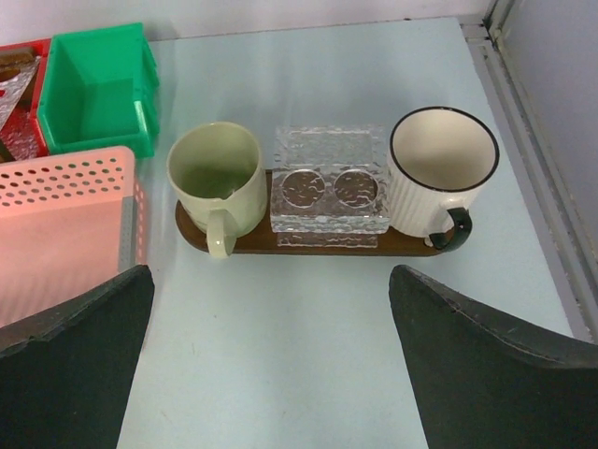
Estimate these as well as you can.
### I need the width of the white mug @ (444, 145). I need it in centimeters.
7.4

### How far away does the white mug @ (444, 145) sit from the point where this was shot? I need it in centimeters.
36.8

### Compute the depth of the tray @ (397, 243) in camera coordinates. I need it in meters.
0.399

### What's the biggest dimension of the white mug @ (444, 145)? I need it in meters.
0.119

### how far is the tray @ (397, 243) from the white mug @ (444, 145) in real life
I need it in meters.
0.102

